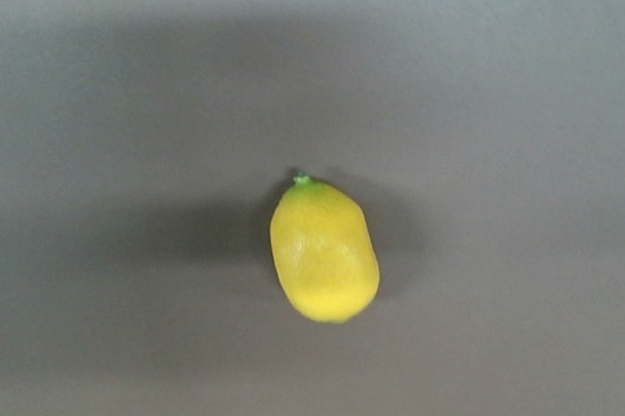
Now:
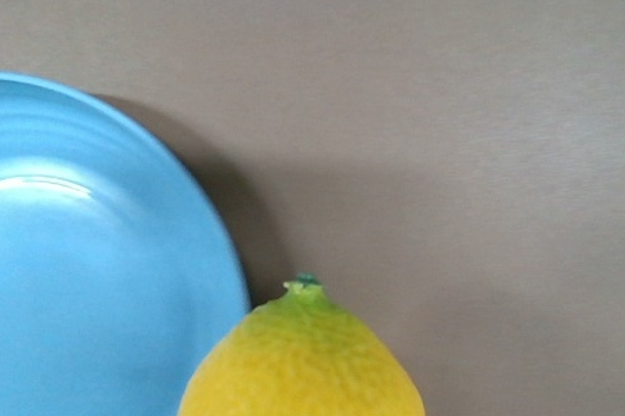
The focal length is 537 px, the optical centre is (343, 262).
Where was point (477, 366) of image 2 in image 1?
[48, 183]
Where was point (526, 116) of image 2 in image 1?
[2, 3]
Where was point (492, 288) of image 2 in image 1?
[34, 129]
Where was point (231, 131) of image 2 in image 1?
out of view
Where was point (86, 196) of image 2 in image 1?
out of view
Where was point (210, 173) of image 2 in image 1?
out of view
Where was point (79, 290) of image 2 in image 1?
out of view
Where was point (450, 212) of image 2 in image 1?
out of view
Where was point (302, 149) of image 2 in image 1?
out of view
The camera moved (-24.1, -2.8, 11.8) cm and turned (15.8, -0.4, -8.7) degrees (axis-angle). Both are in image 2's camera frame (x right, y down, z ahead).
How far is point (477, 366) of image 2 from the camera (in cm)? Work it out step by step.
Same point in image 1: (48, 183)
Lens distortion: small
Without the rotation = (48, 183) rotated by (-15.8, 0.4, 8.7) degrees = (61, 289)
Disparity in x = 61 − 477 = -416 px
Pixels from centre = 61 − 343 = -282 px
Depth = (focal length × move right − pixels from centre × move ahead) / disparity = (537 × (-24.1) − (-282) × 11.8) / (-416) = (-12941.7 − (-3327.6)) / (-416) = -9614.1 / (-416) = 23.1 cm
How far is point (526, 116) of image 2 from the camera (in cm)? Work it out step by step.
Same point in image 1: (2, 3)
Lens distortion: small
Without the rotation = (2, 3) rotated by (-15.8, 0.4, 8.7) degrees = (68, 126)
Disparity in x = 68 − 526 = -458 px
Pixels from centre = 68 − 343 = -275 px
Depth = (focal length × move right − pixels from centre × move ahead) / disparity = (537 × (-24.1) − (-275) × 11.8) / (-458) = (-12941.7 − (-3245)) / (-458) = -9696.7 / (-458) = 21.2 cm
